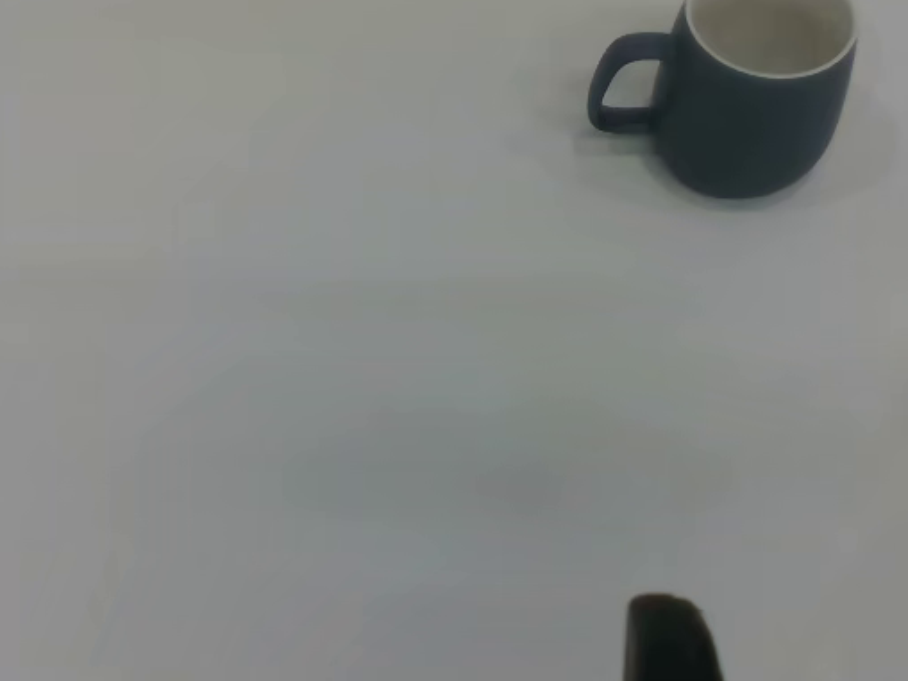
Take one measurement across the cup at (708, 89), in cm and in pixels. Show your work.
Real span: about 12.5 cm
Edges: (590, 89), (846, 89)
Apparent span = 846 - 590 = 256 px
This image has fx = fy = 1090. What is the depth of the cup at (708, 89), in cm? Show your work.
Depth = focal length * real span / apparent span = 1090 * 12.5 / 256 = 53.2 cm
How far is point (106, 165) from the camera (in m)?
0.58
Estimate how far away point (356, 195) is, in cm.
57.5
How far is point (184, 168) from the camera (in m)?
0.58
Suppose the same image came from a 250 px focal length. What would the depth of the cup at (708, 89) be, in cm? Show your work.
Depth = focal length * real span / apparent span = 250 * 12.5 / 256 = 12.2 cm
